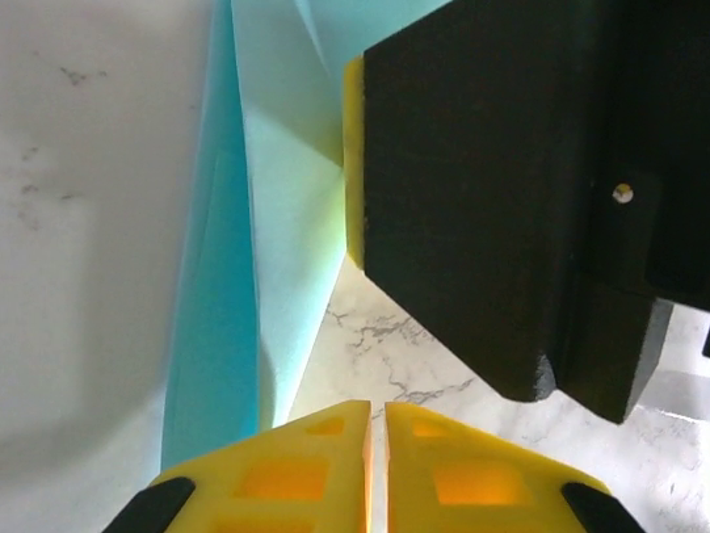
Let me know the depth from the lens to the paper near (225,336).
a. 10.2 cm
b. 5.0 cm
a. 10.2 cm
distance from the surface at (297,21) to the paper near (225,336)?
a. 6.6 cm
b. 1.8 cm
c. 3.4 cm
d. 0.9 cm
a. 6.6 cm
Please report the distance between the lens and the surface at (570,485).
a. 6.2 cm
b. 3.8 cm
a. 6.2 cm
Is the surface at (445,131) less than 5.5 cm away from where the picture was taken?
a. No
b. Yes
a. No
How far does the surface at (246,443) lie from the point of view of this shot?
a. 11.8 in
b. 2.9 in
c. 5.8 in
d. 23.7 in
b. 2.9 in
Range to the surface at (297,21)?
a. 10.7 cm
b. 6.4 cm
a. 10.7 cm
